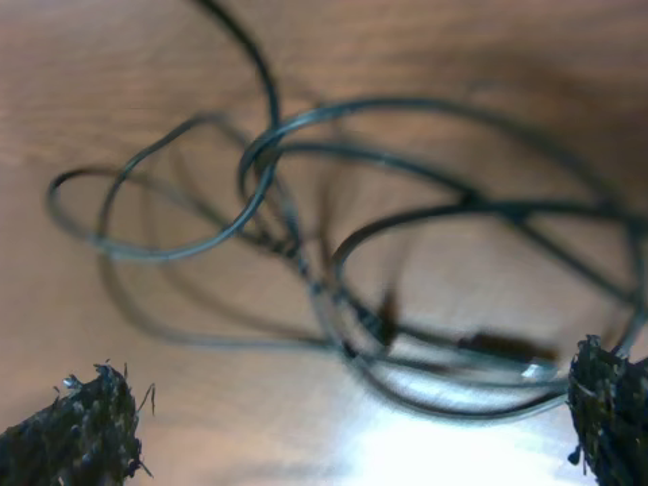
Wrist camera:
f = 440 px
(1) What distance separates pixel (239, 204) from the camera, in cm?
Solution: About 28.4 cm from the camera.
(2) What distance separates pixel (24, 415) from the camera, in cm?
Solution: About 37.1 cm from the camera.
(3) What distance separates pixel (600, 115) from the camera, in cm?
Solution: About 19.3 cm from the camera.
